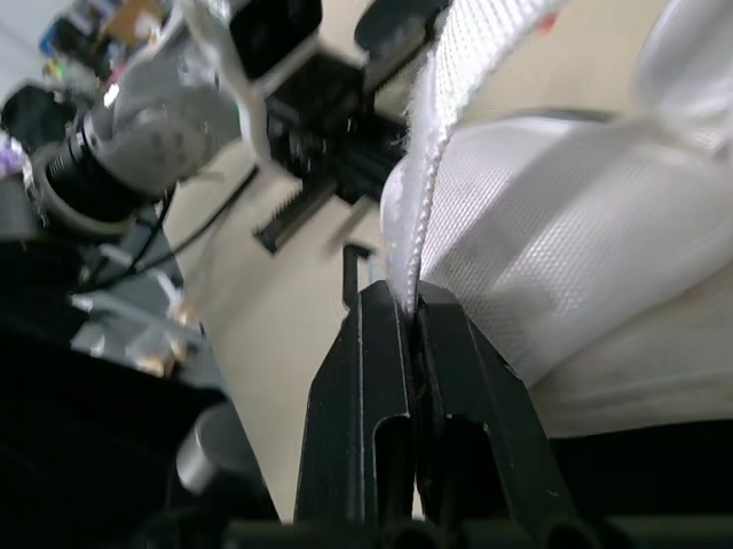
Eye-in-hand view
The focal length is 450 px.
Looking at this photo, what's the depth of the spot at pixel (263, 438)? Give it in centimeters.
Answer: 21.5 cm.
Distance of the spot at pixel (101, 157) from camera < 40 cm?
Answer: Yes.
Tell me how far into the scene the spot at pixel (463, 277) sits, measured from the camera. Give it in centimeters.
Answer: 10.1 cm.
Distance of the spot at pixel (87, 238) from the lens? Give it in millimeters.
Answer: 281 mm.
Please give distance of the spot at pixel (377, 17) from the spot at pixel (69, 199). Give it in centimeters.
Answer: 22.1 cm.
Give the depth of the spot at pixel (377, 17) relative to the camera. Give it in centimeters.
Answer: 28.8 cm.
